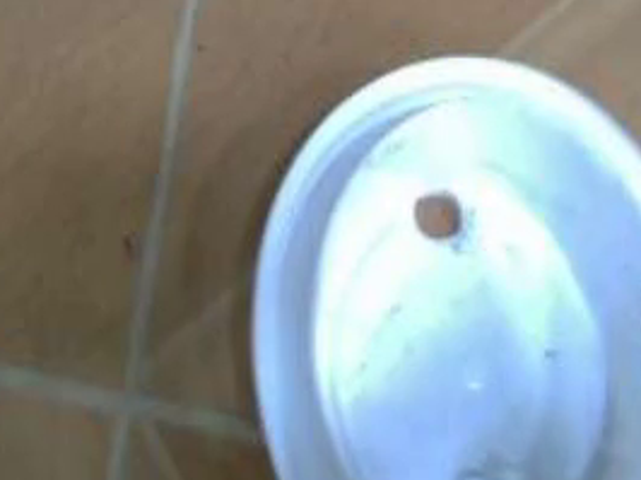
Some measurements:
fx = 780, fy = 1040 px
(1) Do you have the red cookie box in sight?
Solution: No.
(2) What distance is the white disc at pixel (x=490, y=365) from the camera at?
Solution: Roughly 19.4 centimeters.
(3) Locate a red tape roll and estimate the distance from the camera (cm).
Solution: I don't see the red tape roll anywhere in the frame.
